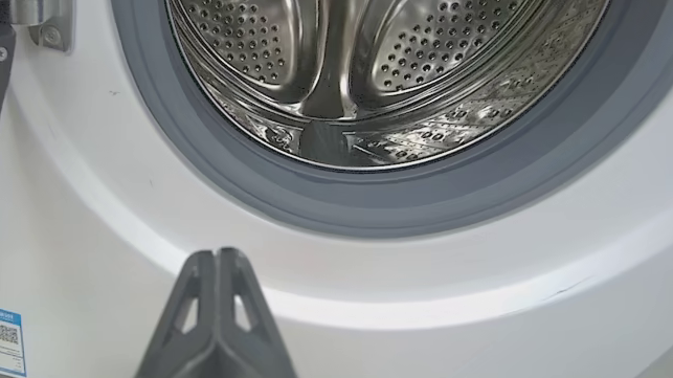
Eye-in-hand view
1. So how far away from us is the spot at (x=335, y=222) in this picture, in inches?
15.9 inches
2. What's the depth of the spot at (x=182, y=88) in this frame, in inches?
13.8 inches
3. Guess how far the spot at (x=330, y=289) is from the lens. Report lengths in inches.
17.4 inches
